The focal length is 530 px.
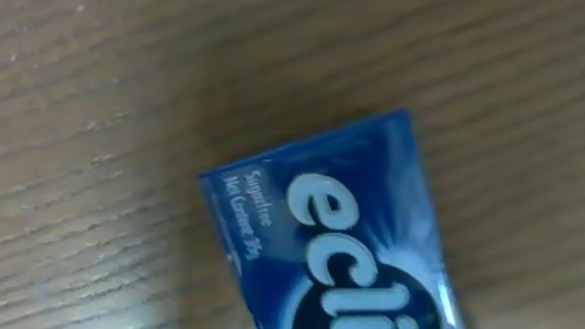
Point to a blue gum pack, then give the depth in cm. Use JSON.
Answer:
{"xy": [351, 321], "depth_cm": 8.9}

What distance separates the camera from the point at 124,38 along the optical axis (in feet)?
0.372

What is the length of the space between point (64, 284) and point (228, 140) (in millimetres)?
47

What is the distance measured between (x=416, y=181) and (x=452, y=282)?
33 millimetres

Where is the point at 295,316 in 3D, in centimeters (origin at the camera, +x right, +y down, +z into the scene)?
(0.1, 2.7, 9.1)

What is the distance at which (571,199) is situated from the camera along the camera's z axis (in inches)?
4.24

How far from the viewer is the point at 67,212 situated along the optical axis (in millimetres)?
115

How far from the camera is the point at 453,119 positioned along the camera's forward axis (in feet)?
0.358

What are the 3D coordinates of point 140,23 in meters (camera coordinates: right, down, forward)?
(-0.030, -0.028, 0.113)

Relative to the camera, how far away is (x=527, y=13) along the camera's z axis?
10.7 cm

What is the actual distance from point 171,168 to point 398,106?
0.160 ft

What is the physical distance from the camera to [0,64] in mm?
115

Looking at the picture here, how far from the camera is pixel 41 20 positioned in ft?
0.375

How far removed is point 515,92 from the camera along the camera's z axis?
0.108 metres
